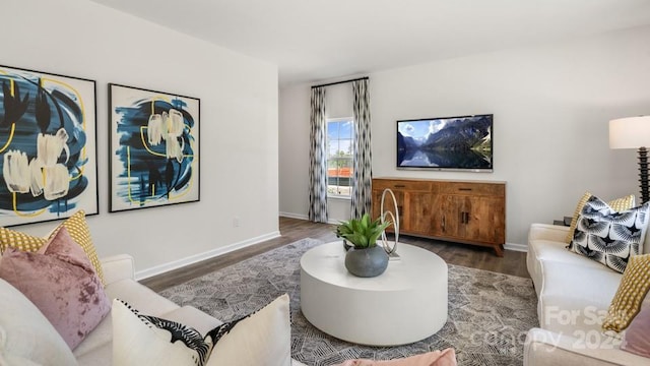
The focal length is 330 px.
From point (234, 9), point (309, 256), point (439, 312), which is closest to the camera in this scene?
point (439, 312)

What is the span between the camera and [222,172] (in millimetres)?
4039

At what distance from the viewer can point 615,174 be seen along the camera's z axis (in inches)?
142

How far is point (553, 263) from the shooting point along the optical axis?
2.23 meters

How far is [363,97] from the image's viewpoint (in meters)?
5.30

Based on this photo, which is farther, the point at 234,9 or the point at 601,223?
the point at 234,9

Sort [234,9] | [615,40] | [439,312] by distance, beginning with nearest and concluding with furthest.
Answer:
1. [439,312]
2. [234,9]
3. [615,40]

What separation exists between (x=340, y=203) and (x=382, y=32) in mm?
3031

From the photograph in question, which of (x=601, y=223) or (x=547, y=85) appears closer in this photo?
(x=601, y=223)

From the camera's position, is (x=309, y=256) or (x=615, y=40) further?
(x=615, y=40)

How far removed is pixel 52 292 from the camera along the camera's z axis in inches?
47.3

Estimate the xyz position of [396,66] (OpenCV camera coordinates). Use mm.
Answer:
(1079, -1753, 4914)

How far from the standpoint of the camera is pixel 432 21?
330 centimetres

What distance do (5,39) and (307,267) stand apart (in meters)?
2.77

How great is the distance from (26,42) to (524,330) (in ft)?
13.7

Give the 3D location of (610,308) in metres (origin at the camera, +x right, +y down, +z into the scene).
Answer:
(1.26, 0.55, 1.44)

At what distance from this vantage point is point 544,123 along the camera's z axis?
3975 mm

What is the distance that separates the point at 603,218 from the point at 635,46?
2491mm

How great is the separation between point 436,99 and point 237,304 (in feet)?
12.5

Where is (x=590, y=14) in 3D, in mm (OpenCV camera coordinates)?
(2570, -1626, 3154)

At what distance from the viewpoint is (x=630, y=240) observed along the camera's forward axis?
7.02ft

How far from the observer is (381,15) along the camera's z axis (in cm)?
317

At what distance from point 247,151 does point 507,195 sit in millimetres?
3466
